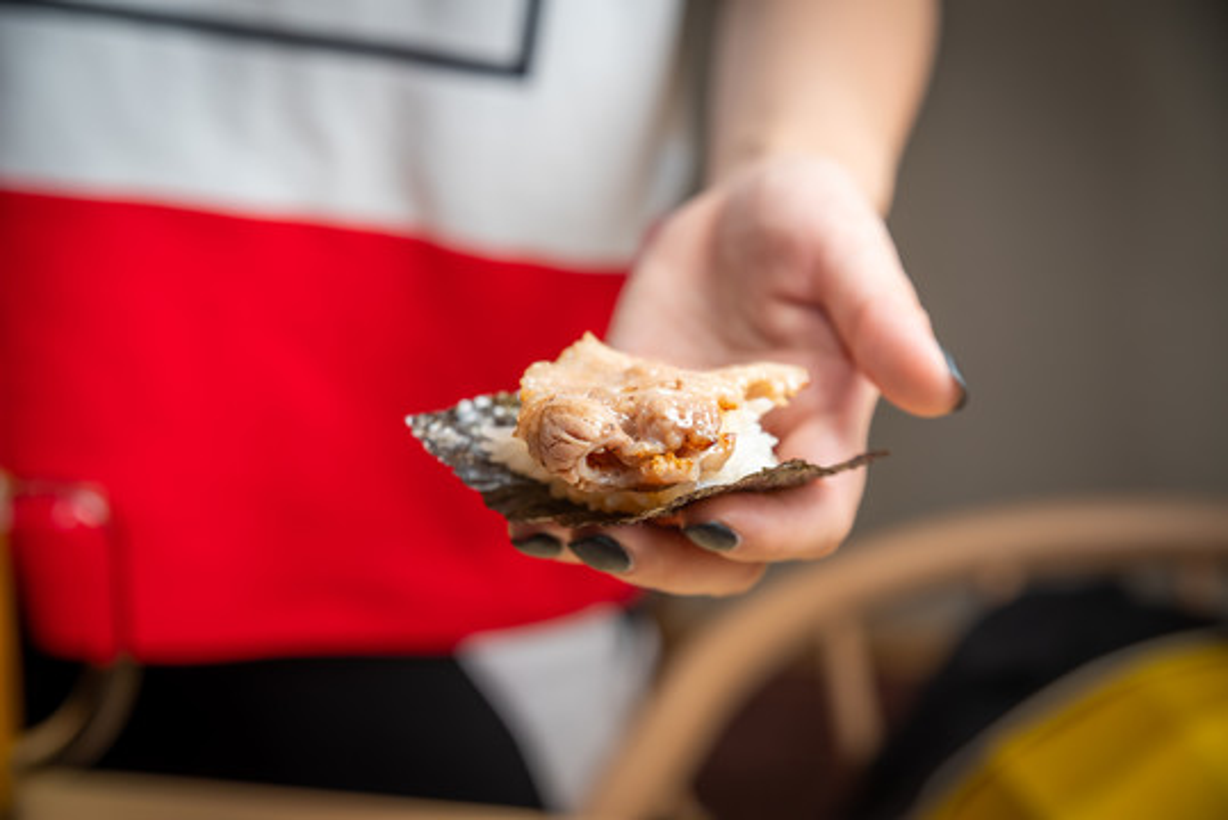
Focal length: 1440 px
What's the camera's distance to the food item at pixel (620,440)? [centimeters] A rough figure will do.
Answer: 31 cm
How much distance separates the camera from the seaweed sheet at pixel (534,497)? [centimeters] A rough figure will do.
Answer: 34 cm
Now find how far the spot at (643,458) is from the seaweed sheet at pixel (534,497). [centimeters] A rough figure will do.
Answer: 4 cm
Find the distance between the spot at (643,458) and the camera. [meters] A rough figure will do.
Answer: 0.31 m
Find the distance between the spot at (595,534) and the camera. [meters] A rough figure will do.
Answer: 0.32 m
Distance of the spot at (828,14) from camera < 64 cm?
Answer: Yes
